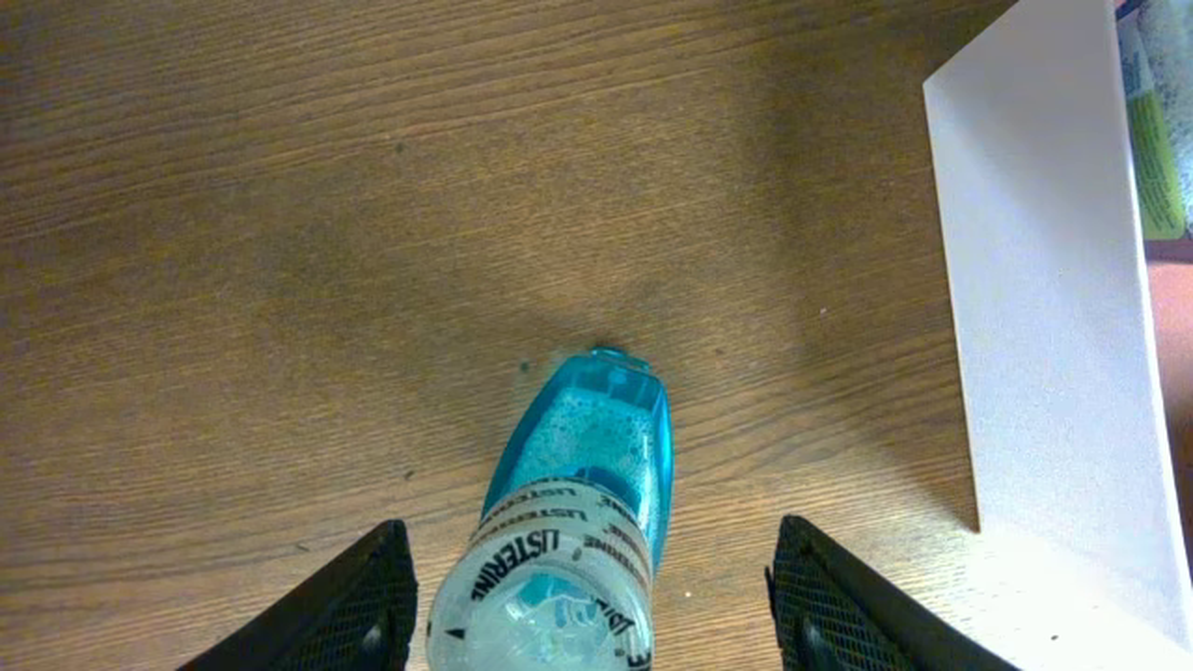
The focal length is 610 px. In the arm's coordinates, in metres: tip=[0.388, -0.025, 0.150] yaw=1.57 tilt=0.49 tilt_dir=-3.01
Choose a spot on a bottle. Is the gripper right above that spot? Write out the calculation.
Bottle: at (541, 606)
Going straight down, the gripper lands at: (592, 550)
Offset right in the picture ≈ -0.005 m
Offset up in the picture ≈ -0.001 m
Picture right, in the arm's axes = (cos(yaw), sin(yaw)) = (cos(1.57), sin(1.57)) = (0.001, 1.000)
Picture up, in the arm's axes = (-sin(yaw), cos(yaw)) = (-1.000, 0.001)
Move = offset right × picture right + offset up × picture up = -0.005 × (0.001, 1.000) + (-0.001) × (-1.000, 0.001) = (0.001, -0.005) m
Target = tip + move = (0.388, -0.025) + (0.001, -0.005) = (0.389, -0.030) m
Distance to move = √(0.001² + (-0.005)²) = 0.005 m
Lined up (within 0.02 m)? 0.005 < 0.02, so yes
